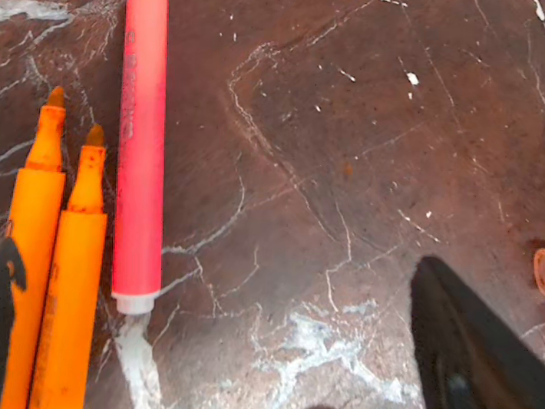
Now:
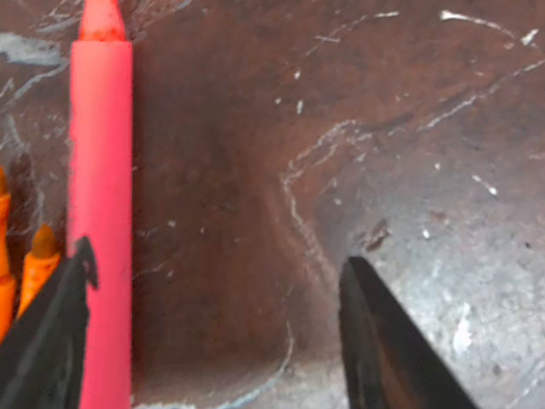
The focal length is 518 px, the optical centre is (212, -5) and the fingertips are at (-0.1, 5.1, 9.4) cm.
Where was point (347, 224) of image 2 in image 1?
[271, 108]
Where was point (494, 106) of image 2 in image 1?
[347, 29]
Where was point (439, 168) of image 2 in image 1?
[321, 68]
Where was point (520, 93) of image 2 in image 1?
[360, 20]
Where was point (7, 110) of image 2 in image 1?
[28, 53]
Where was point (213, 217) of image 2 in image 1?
[184, 113]
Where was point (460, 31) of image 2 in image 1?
out of view
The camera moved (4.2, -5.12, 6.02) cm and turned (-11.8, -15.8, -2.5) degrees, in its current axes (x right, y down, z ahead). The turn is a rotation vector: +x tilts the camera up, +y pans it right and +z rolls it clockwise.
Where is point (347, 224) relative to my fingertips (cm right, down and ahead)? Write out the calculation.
Same point in image 1: (271, 108)
Lens distortion: small
With the camera's turn undone = (271, 108) rotated by (11.8, 15.8, 2.5) degrees = (418, 9)
Disparity in y = 9 - 224 = -215 px
Pixels from centre = 9 - (-5) = 14 px
Depth = (focal length * move down - pixels from centre * move ahead) / disparity = (518 * (-5.12) - 14 * 6.02) / (-215) = (-2652.16 - 84.28) / (-215) = -2736.44 / (-215) = 12.7 cm
Right of the camera: about 3.3 cm
Down from the camera: about 5.3 cm
Offset = (right, down, depth) - fingertips = (3.3, 5.3, 12.7) - (-0.1, 5.1, 9.4) = (3.4, 0.2, 3.3) cm
Would the fingertips close on that exact spot? no
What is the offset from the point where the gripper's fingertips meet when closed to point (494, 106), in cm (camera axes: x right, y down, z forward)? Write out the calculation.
Same point in image 1: (347, 29)
Lens distortion: small
With the camera's turn undone = (347, 29) rotated by (11.8, 15.8, 2.5) degrees = (519, -71)
Disparity in y = -71 - 106 = -177 px
Pixels from centre = -71 - (-5) = -66 px
Depth = (focal length * move down - pixels from centre * move ahead) / disparity = (518 * (-5.12) - (-66) * 6.02) / (-177) = (-2652.16 - (-397.32)) / (-177) = -2254.84 / (-177) = 12.7 cm
Right of the camera = (x - centre x) * depth / focal length = (494 - 212) * 12.7 / 518 = 6.9 cm
Down from the camera = (y - centre y) * depth / focal length = (106 - (-5)) * 12.7 / 518 = 2.7 cm
Offset = (right, down, depth) - fingertips = (6.9, 2.7, 12.7) - (-0.1, 5.1, 9.4) = (7.0, -2.4, 3.3) cm
Would the fingertips close on that exact spot? no
